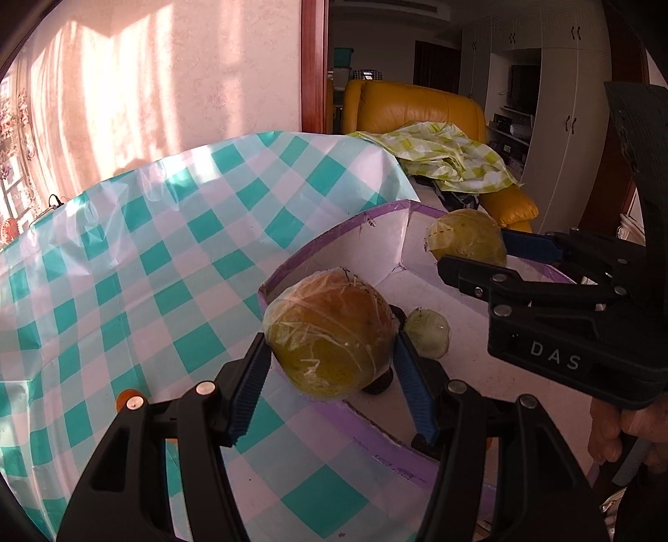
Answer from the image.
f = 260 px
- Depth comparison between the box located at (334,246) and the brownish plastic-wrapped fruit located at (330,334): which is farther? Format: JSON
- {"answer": "box"}
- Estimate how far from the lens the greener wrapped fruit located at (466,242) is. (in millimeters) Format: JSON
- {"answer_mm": 134}
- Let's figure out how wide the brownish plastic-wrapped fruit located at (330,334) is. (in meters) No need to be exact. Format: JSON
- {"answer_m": 0.05}
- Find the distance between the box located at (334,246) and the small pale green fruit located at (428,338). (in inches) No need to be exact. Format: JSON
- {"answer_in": 5}
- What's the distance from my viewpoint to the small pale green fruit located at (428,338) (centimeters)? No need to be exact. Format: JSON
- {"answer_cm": 25}
